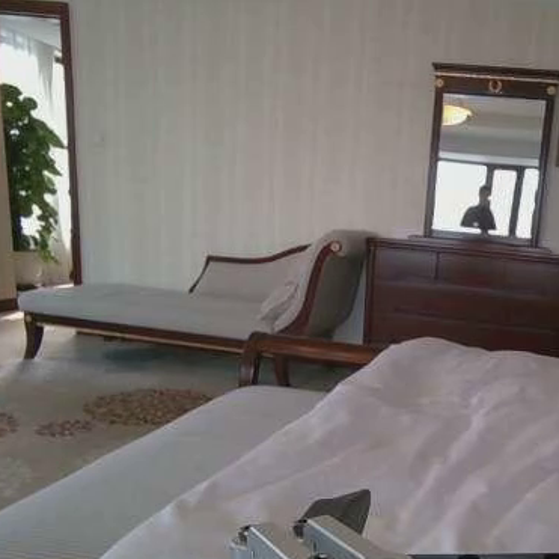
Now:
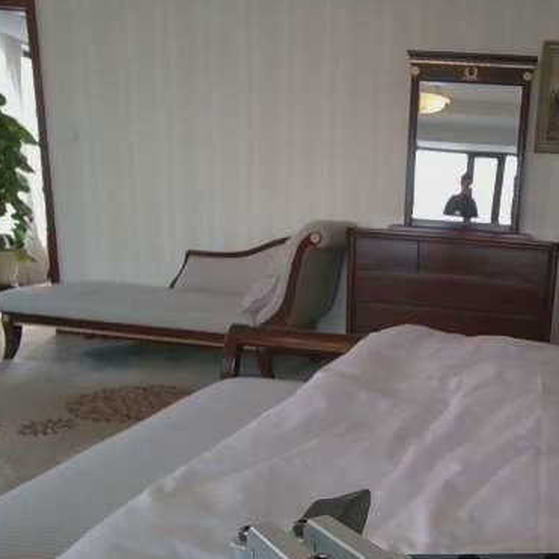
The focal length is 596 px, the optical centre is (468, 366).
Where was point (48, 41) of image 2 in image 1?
[81, 48]
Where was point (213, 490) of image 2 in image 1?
[236, 507]
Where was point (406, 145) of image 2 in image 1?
[427, 156]
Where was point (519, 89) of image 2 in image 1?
[542, 103]
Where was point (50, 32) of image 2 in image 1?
[83, 39]
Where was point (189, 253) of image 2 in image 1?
[209, 259]
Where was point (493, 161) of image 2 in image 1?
[512, 174]
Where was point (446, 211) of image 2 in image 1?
[464, 223]
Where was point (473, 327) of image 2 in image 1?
[493, 341]
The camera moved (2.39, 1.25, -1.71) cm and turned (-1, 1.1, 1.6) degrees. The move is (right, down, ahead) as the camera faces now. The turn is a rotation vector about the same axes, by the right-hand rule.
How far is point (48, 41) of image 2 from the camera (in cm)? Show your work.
Same point in image 1: (81, 48)
Lens distortion: small
With the camera's turn undone = (81, 48) rotated by (1, -1.1, -1.6) degrees = (52, 42)
Parallax in x = 52 - 48 = 4 px, too small to triangulate
Depth by eye ≈ 354.0 cm
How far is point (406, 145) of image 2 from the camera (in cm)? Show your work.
Same point in image 1: (427, 156)
Lens distortion: small
With the camera's turn undone = (427, 156) rotated by (1, -1.1, -1.6) degrees = (409, 145)
Parallax in x = 409 - 406 = 3 px, too small to triangulate
Depth by eye ≈ 350.6 cm
